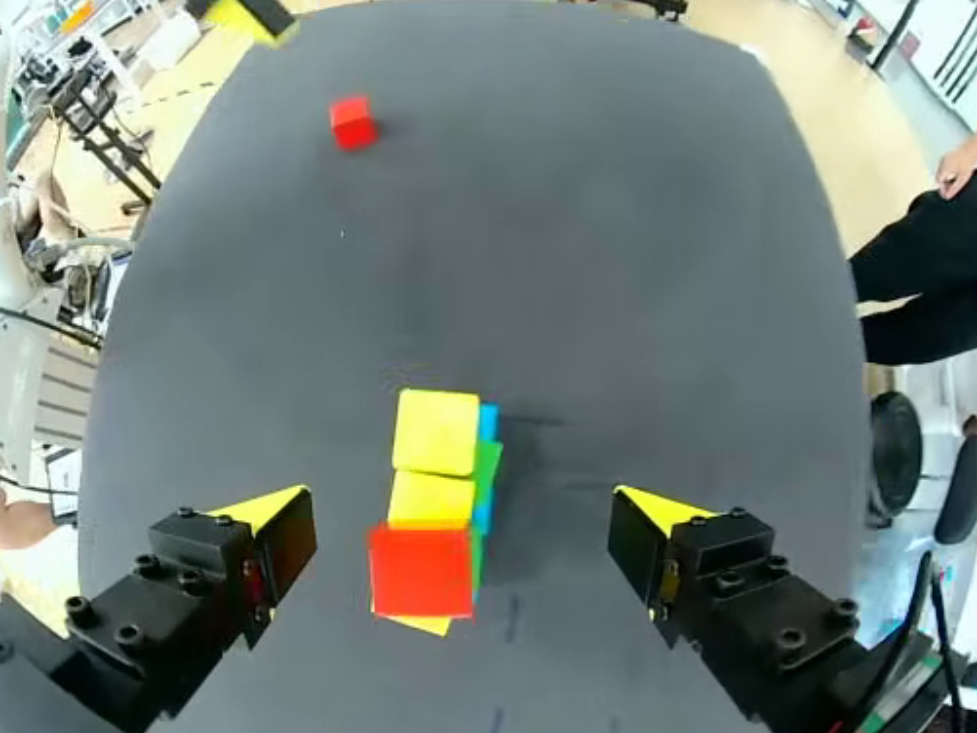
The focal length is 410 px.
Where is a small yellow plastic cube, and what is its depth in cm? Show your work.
Position in the image: (435, 425)
Edges: (431, 473), (440, 391)
Size in the image = √((440 - 431)² + (473 - 391)²) = 82 px
Physical size ≈ 3.1 cm
Distance = focal length · physical size / size in the image = 410 · 3.1 / 82 = 15.5 cm
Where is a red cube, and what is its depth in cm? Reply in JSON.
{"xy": [353, 127], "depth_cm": 28.4}
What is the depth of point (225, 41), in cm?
151.9
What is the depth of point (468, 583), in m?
0.111
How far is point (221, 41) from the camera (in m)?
1.526
